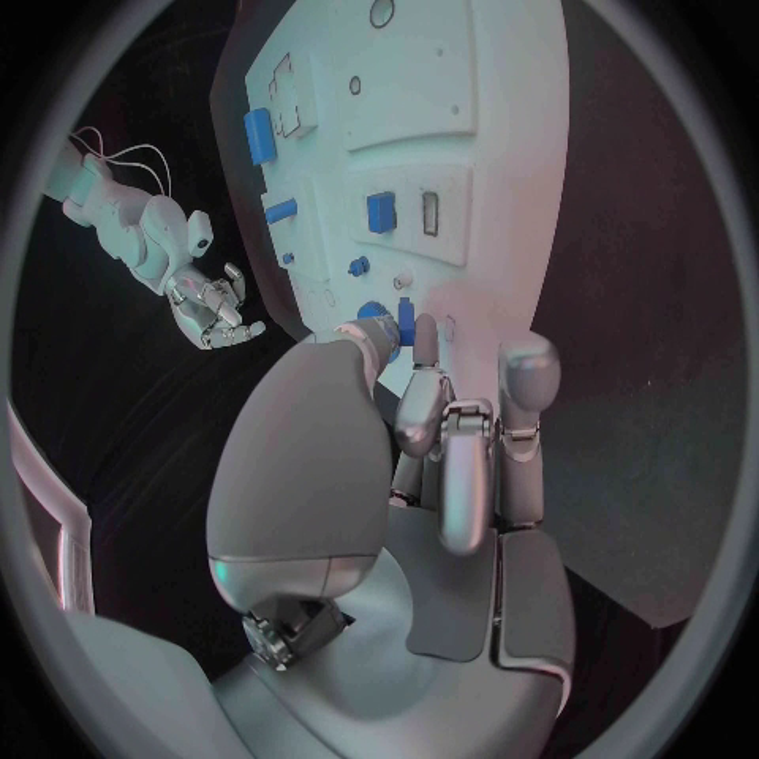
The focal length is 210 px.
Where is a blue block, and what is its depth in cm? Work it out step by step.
Pixel: (380, 206)
Edges: (380, 194), (383, 233)
Apparent size = √((383 - 380)² + (233 - 194)²) = 39 px
Real size ≈ 2.3 cm
Depth = focal length × real size / apparent size = 210 × 2.3 / 39 = 12.4 cm
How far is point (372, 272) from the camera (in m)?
0.201
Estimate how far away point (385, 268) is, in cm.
18.7
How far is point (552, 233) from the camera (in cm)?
8.3
